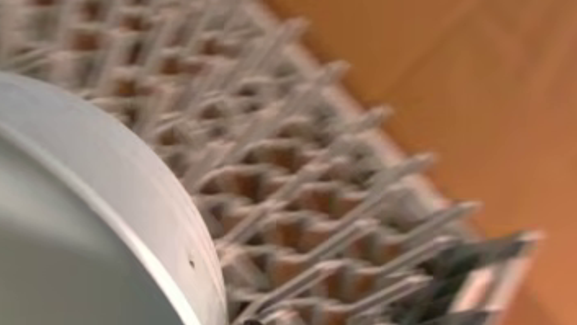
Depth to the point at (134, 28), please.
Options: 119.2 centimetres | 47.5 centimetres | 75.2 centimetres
47.5 centimetres
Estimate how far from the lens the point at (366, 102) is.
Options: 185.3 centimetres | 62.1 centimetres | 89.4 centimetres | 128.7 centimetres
62.1 centimetres
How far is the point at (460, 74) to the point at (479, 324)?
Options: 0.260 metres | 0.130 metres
0.260 metres
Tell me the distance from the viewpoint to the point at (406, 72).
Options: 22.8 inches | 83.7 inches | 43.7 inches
22.8 inches
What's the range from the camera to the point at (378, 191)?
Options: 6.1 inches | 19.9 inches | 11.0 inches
19.9 inches
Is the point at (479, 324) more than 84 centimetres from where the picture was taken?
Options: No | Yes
No
